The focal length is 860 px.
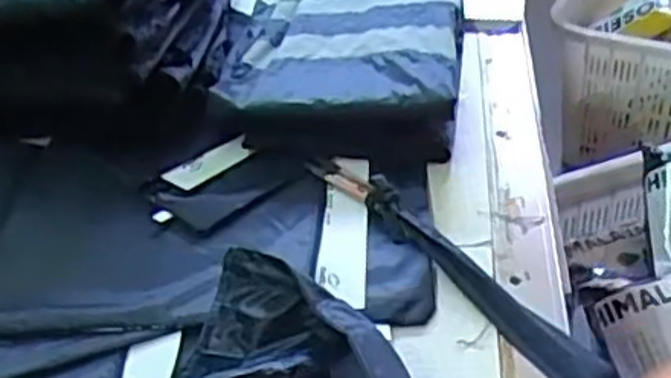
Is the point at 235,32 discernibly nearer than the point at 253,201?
No

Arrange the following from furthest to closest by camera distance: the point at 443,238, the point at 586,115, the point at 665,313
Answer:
the point at 586,115 > the point at 665,313 > the point at 443,238

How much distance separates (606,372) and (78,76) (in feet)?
1.589

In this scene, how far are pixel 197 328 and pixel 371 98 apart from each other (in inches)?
10.28

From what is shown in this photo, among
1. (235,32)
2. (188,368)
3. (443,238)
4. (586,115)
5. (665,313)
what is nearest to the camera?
(188,368)

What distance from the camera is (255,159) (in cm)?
75.8

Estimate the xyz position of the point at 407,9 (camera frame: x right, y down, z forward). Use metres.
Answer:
(0.075, -0.184, 0.879)

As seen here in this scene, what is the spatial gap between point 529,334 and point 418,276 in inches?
3.67

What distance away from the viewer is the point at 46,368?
1.967 feet

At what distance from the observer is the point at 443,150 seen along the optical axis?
76.6 centimetres

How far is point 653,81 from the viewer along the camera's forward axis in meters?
2.058

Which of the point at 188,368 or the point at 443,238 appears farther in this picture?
the point at 443,238

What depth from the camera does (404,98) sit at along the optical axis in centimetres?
74.8

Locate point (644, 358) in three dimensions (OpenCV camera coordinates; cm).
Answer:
(43.1, 23.8, 117.4)

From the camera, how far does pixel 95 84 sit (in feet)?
2.424

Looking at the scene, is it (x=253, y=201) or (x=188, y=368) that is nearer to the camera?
(x=188, y=368)

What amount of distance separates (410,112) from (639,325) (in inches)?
24.68

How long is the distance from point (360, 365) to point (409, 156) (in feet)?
0.932

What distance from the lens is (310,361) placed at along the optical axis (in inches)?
21.95

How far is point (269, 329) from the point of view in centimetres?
58.8

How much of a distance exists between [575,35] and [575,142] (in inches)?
11.29

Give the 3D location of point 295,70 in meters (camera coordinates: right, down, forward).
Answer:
(-0.037, -0.110, 0.802)

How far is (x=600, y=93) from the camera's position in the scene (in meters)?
2.103
